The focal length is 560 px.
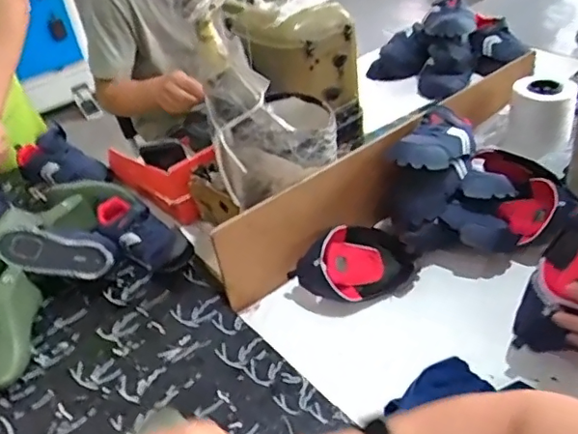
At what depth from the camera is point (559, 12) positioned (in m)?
2.07

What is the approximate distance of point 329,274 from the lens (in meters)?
0.88

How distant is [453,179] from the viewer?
0.88 metres

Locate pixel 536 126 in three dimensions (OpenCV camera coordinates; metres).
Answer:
(0.494, -0.181, 1.091)

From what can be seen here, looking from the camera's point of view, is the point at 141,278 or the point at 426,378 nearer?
the point at 426,378

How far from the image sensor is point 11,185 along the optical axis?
1.21m

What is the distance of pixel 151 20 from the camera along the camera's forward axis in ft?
4.81

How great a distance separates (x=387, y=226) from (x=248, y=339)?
29.6 cm

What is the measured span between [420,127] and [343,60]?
261 mm

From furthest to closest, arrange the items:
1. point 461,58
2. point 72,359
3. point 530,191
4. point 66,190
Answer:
point 461,58, point 66,190, point 530,191, point 72,359

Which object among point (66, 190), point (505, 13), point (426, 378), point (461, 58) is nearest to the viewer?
point (426, 378)

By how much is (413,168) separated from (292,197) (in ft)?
0.65

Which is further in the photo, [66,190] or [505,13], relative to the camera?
[505,13]

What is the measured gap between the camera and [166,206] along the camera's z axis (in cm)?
106.9

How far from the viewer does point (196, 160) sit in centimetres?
104.5

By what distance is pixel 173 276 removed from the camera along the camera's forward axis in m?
0.95

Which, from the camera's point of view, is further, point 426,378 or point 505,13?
point 505,13

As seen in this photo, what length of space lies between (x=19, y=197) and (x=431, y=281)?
2.818ft

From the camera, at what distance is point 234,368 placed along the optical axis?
774 mm

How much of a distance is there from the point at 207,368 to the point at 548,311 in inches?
18.02

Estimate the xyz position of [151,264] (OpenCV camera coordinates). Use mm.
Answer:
(-234, 81, 959)

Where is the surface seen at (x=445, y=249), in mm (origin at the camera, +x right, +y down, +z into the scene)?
(256, 54, 898)

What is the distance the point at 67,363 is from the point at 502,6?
6.579ft
